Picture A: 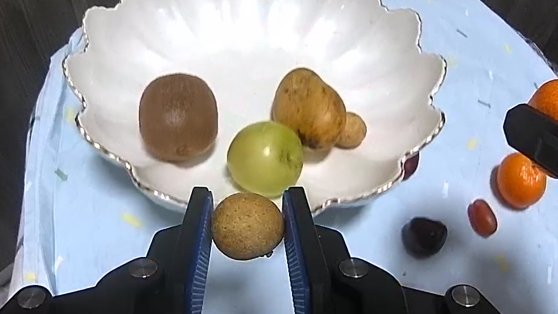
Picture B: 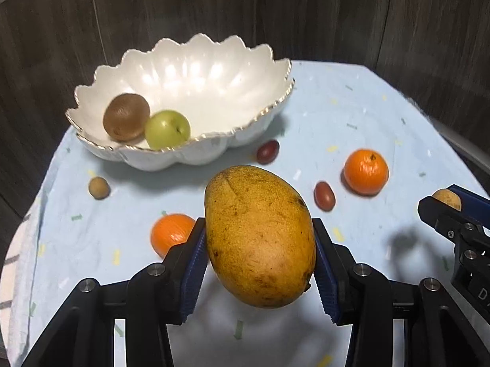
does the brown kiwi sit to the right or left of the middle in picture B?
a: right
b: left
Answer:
b
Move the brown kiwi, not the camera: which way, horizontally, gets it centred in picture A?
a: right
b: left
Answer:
a
